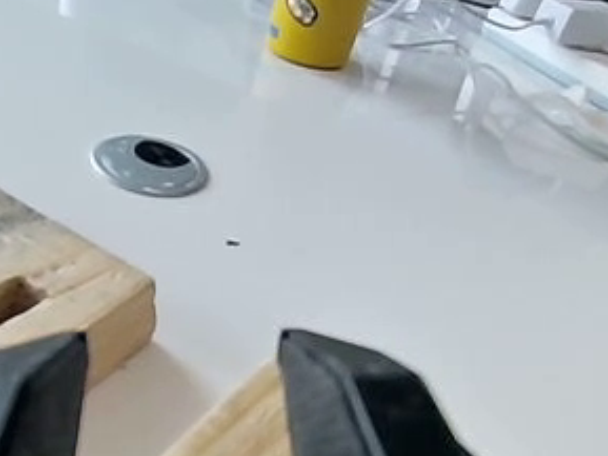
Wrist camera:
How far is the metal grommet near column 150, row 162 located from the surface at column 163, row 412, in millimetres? 163 mm.
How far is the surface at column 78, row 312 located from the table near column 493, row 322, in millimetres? 180 mm.
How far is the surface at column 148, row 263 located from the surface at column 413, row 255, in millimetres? 130 mm.
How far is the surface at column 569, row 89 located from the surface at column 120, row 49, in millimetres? 377 mm.
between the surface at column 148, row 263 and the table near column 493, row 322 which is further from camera The table near column 493, row 322.
